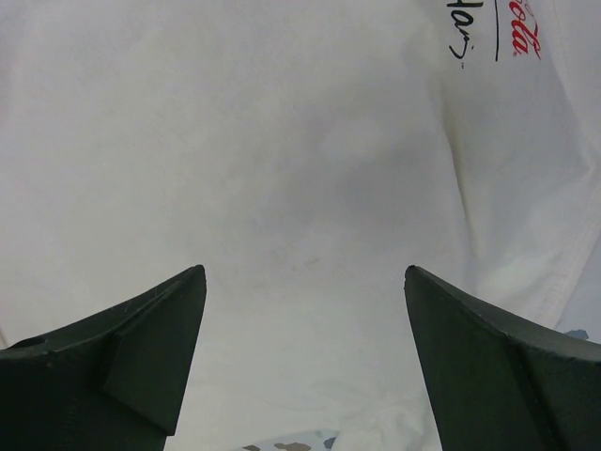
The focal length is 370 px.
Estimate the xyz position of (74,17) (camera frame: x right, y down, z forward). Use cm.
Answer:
(-13.6, -12.5, 21.3)

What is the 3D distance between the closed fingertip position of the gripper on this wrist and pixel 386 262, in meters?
0.109

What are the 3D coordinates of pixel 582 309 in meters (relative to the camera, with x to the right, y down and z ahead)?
(0.180, 0.051, 0.239)

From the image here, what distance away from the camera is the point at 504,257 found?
0.765 feet

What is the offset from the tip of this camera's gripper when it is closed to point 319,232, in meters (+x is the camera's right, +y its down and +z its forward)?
(0.009, -0.017, 0.093)

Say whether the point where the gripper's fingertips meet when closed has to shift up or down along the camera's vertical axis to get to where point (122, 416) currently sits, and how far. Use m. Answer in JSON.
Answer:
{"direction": "down", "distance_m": 0.024}

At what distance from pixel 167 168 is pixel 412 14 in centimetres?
17.0

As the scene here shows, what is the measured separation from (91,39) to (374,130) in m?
0.175

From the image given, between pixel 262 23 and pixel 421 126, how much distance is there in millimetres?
106

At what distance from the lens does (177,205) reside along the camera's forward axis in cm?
24.8

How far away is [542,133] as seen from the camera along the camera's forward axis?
20.5 centimetres

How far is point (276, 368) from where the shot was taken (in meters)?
0.288

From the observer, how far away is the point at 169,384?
0.110 meters

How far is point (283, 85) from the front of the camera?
0.212 m

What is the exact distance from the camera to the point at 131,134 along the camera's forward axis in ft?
0.768

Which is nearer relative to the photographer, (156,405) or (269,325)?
(156,405)

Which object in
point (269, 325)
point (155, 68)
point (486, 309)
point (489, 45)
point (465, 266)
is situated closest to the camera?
point (486, 309)

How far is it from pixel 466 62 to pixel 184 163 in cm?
17.5

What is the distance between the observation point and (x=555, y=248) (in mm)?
227

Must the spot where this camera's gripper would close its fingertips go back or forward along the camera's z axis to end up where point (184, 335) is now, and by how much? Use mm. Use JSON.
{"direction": "back", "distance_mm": 26}

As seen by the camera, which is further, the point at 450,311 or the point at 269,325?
the point at 269,325

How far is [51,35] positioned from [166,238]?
13.9cm

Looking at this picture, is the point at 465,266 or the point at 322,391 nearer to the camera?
the point at 465,266

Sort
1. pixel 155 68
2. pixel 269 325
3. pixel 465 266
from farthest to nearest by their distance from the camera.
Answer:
pixel 269 325, pixel 465 266, pixel 155 68

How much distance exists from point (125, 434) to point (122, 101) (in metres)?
0.205

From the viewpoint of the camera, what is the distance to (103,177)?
0.247 metres

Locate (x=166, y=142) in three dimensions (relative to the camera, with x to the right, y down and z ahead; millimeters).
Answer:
(-89, -56, 233)
